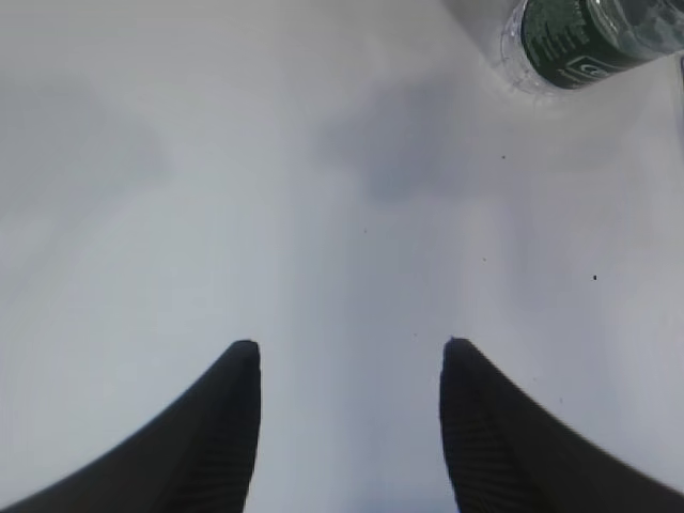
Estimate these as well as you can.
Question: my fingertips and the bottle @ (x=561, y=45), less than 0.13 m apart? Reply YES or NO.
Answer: NO

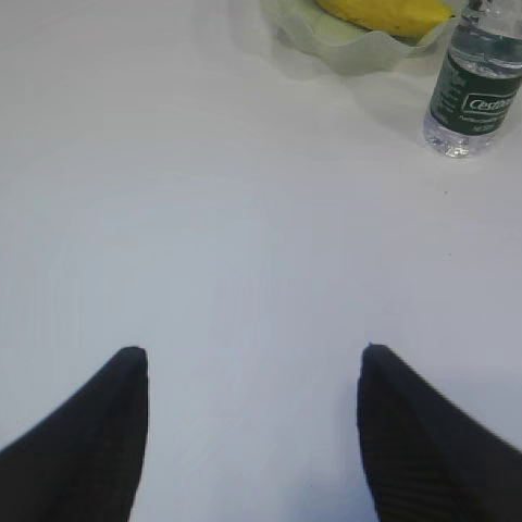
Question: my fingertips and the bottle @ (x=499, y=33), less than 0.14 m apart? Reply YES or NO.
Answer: NO

